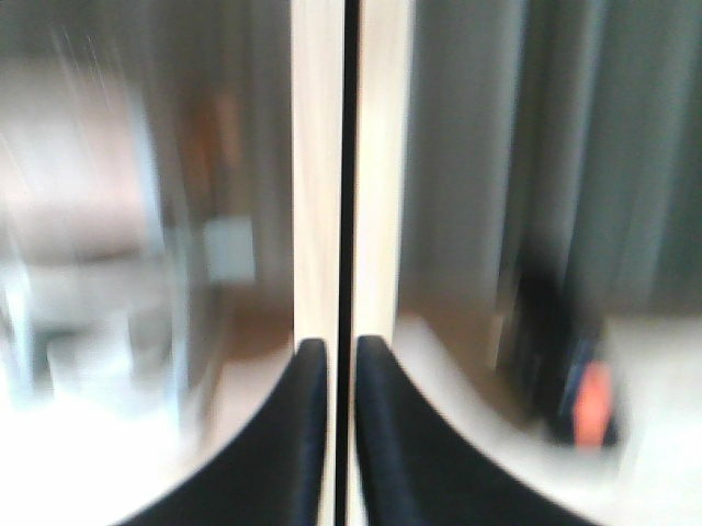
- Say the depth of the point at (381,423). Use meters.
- It's roughly 0.083 m from the lens.
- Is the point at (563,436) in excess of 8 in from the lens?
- yep
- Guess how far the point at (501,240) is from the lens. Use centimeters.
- Somewhere near 62.8 cm.
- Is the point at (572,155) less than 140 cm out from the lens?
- yep
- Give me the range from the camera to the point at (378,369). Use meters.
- Close to 0.099 m.
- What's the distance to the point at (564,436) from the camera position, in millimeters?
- Looks like 304 mm.
